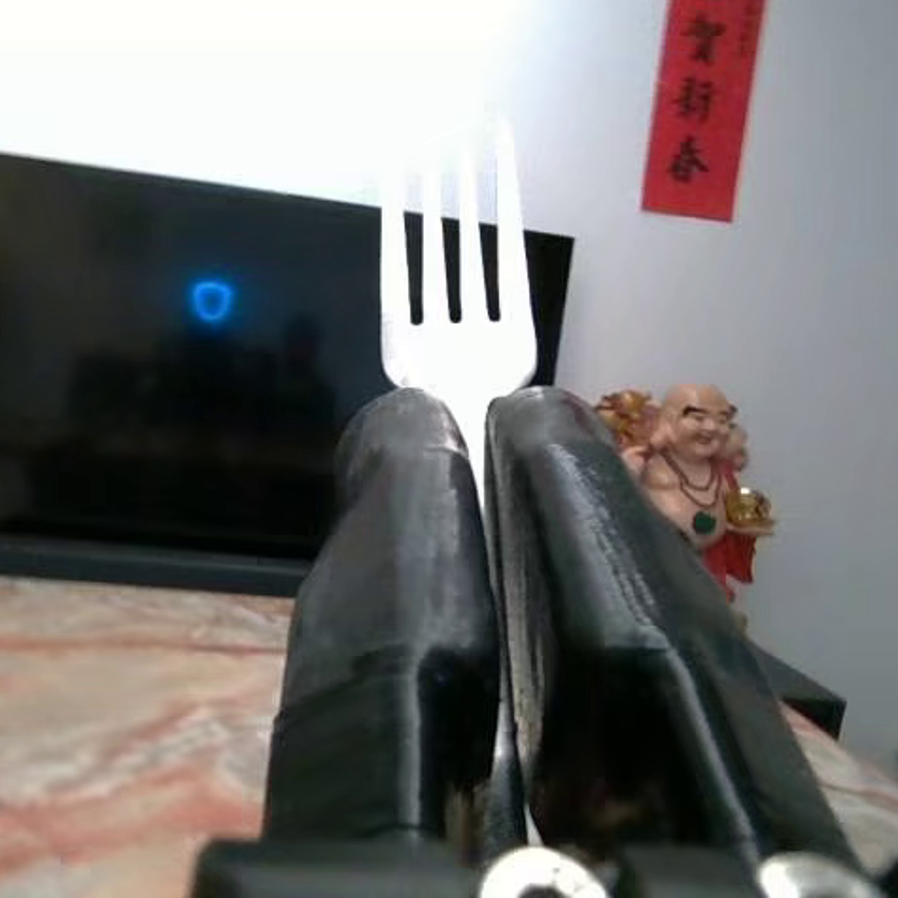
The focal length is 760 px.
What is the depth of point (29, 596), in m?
0.76
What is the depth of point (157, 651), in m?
0.64
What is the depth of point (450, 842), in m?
0.06
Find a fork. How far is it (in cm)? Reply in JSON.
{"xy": [469, 360], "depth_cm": 11.5}
